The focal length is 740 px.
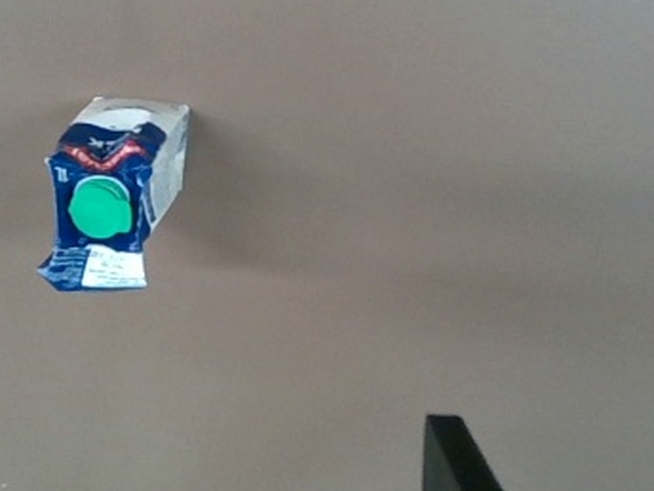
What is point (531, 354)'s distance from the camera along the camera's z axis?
666mm

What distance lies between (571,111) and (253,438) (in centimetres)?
38.9

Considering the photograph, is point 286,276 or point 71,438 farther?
point 71,438

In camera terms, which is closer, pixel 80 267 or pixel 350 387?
pixel 80 267

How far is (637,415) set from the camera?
2.283ft

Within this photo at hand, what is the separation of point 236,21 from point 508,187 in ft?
0.837

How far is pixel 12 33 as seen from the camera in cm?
53.2

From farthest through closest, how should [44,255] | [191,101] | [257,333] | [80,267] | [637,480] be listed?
[637,480] → [257,333] → [44,255] → [191,101] → [80,267]

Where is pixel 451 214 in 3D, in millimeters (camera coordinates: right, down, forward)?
(100, -27, 613)

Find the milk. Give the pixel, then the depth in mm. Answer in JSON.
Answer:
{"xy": [113, 196], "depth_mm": 389}

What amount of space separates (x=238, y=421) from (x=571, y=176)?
35.3 cm

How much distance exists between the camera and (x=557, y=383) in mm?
678

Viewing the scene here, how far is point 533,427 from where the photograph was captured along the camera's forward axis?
0.692 meters

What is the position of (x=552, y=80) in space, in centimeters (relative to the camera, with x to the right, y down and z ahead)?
(17.5, -12.9, 57.9)

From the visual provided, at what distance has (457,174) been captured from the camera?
60.1 centimetres

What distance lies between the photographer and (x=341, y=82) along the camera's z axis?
1.858ft

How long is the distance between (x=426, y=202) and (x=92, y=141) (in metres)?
0.289

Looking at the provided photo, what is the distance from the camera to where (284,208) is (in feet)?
1.966
